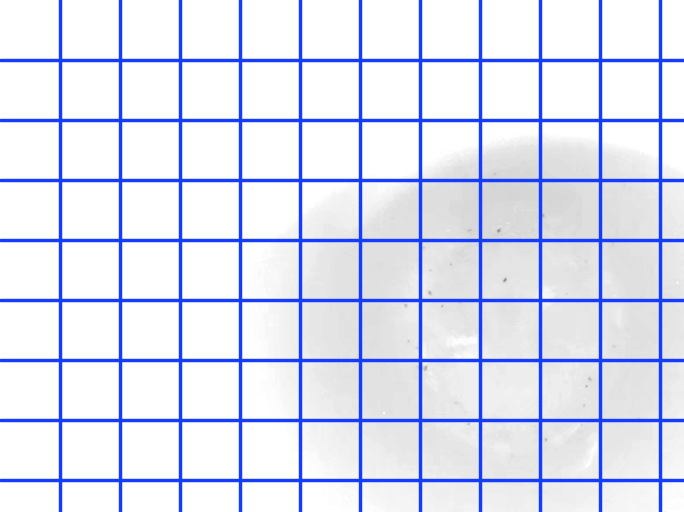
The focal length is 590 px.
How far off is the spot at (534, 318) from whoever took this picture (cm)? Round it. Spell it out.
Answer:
thirteen centimetres
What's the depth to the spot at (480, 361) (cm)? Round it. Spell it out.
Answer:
fourteen centimetres
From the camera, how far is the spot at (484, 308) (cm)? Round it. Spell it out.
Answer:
fourteen centimetres
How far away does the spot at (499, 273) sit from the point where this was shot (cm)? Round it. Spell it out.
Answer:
fourteen centimetres
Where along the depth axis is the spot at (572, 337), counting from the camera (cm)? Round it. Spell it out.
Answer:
thirteen centimetres
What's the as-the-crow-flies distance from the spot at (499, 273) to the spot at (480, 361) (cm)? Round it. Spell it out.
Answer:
two centimetres
